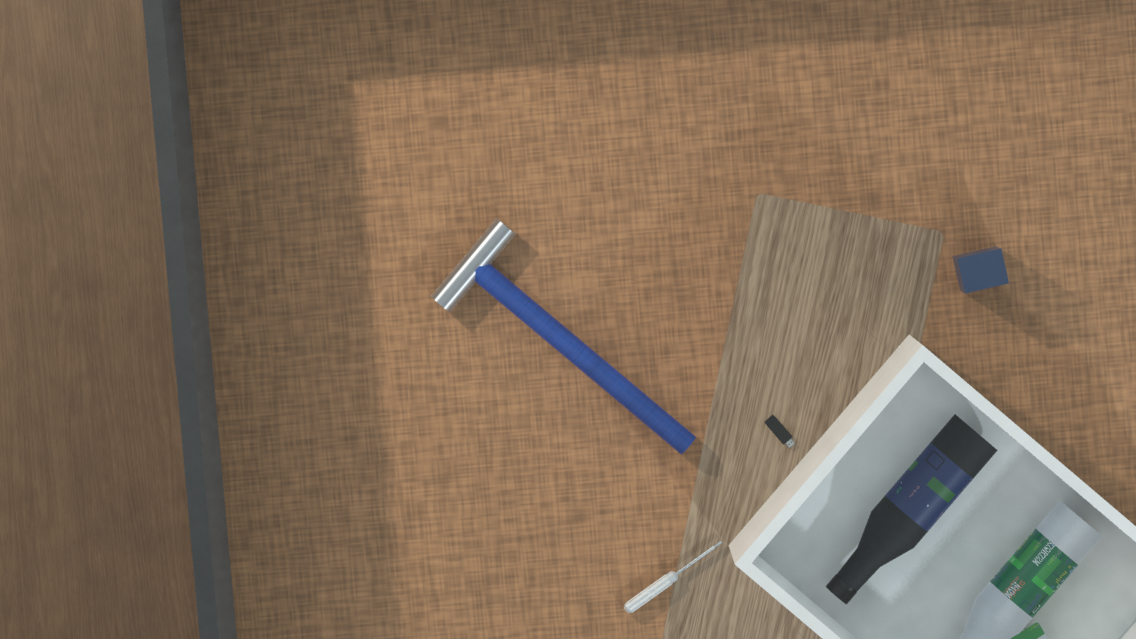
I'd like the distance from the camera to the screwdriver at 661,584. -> Somewhere near 4.30m.
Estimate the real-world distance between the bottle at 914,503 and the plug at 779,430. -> About 0.17m apart.
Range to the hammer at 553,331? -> About 4.27m from the camera.
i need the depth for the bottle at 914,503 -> I'd say 4.24m.
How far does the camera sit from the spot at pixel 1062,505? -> Around 4.26m.
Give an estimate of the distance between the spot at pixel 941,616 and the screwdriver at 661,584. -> roughly 0.31m
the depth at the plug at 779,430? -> Somewhere near 4.30m.
